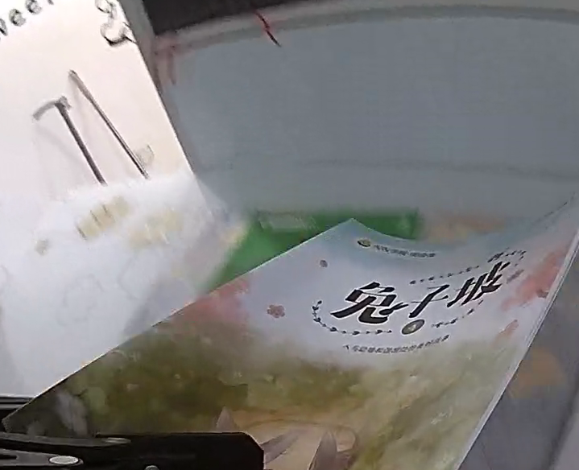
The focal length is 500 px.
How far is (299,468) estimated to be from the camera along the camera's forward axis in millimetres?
125

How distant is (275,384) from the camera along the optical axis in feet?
0.52

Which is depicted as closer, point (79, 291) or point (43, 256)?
point (79, 291)

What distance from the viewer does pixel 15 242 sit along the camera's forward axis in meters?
0.66

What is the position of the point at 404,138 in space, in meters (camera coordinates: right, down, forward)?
(0.116, -0.105, 0.505)

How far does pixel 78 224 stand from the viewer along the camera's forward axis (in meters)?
0.62

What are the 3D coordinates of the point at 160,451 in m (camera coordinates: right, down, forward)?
(-0.035, 0.055, 0.119)

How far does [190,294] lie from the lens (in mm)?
406

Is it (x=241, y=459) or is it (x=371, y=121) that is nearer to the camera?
(x=241, y=459)

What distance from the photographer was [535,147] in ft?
1.46

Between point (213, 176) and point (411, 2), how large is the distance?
0.994ft

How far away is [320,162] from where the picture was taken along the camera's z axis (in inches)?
21.62

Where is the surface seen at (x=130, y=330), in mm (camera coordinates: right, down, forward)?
(-132, 73, 392)

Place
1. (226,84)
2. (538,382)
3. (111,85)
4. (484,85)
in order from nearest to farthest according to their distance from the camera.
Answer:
(538,382), (484,85), (226,84), (111,85)

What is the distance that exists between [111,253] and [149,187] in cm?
13.6

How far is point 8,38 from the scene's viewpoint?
141.0 centimetres

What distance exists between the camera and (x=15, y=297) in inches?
20.70

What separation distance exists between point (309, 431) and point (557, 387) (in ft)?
0.59

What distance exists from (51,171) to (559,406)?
1.71 m

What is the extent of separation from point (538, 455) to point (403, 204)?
0.27 meters

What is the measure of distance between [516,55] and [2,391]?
55.7cm

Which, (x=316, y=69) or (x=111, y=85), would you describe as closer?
(x=316, y=69)

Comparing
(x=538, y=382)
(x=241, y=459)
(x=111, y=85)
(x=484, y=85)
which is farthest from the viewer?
(x=111, y=85)
